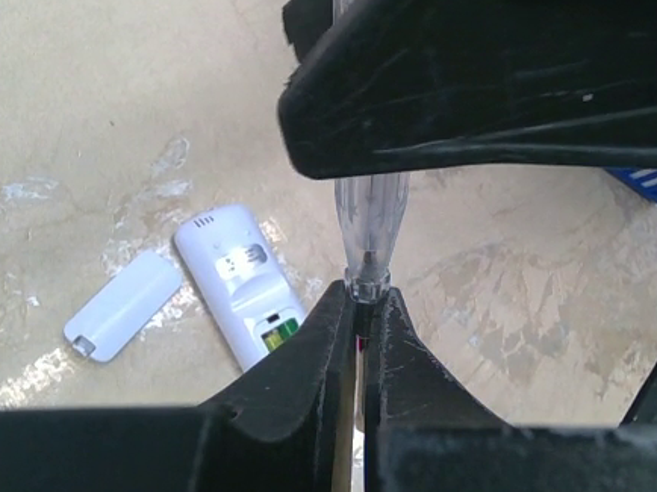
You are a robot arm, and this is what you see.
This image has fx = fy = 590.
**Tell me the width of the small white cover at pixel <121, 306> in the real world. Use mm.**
roughly 27 mm

